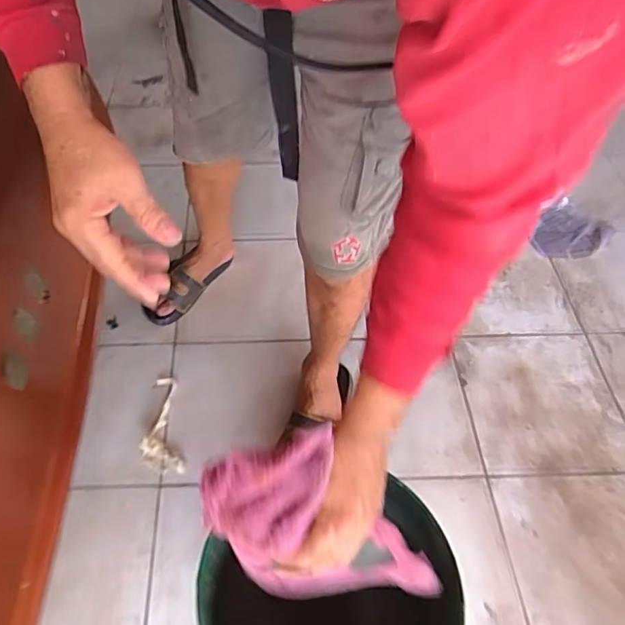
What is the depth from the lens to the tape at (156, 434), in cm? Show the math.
Edge pixels: (156, 379), (167, 472)
Real size parallel to the image plane ≈ 17.9 cm
Size in pixels = √((167 − 156)² + (472 − 379)²) = 94 px
Focal length ≈ 530 px
Distance from the camera = focal length × real size / size in pixels = 530 × 17.9 / 94 = 100.9 cm
